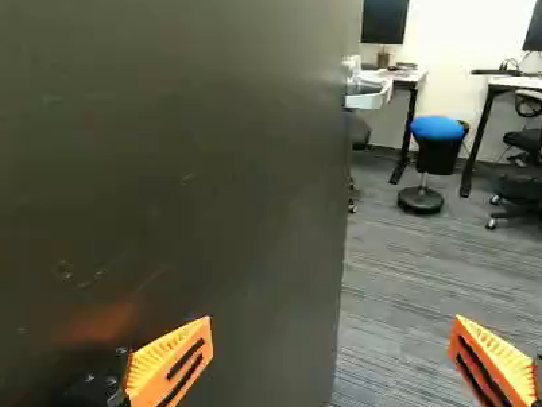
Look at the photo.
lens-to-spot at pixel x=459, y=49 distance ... 248 centimeters
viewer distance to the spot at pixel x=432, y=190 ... 222 centimeters
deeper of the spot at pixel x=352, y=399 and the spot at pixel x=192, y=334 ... The spot at pixel x=352, y=399
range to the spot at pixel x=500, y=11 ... 225 centimeters
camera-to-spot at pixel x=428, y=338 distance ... 120 centimeters
